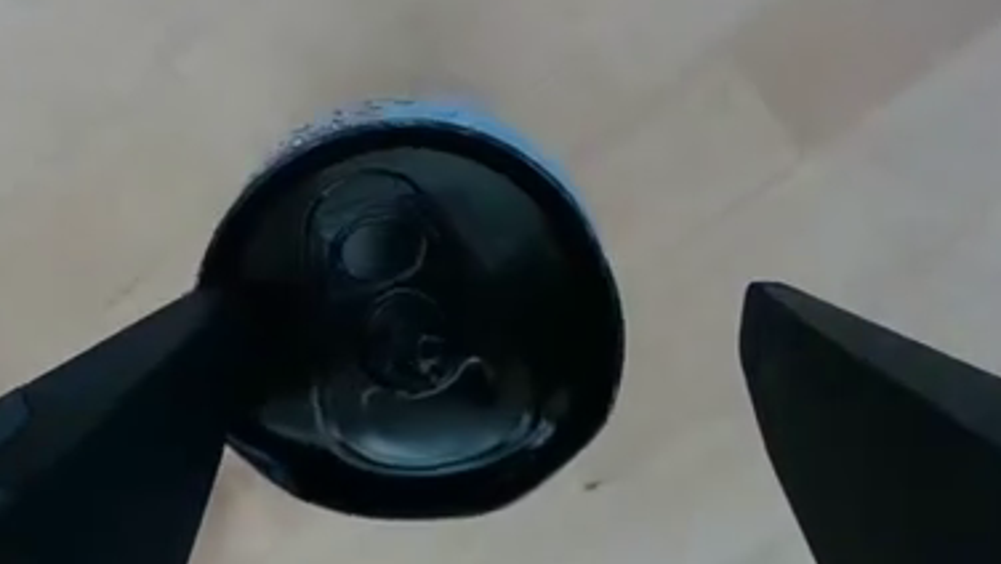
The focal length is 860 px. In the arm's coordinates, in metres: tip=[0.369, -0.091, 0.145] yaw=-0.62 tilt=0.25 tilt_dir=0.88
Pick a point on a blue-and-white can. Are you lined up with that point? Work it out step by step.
Blue-and-white can: at (408, 307)
Where the gripper would land: (480, 315)
Gap right in the image ≈ -0.009 m
Gap up in the image ≈ 0.001 m
Image right, in the arm's axes = (cos(yaw), sin(yaw)) = (cos(-0.62), sin(-0.62)) = (0.814, -0.581)
Image up, in the arm's axes = (-sin(yaw), cos(yaw)) = (0.581, 0.814)
Move = gap right * image right + gap up * image up = -0.009 * (0.814, -0.581) + 0.001 * (0.581, 0.814) = (-0.007, 0.006) m
New position = tip + move = (0.369, -0.091) + (-0.007, 0.006) = (0.362, -0.085) m
Length of the move = sqrt((-0.007)^2 + 0.006^2) = 0.009 m
Lined up (within 0.02 m)? 0.009 < 0.02, so yes
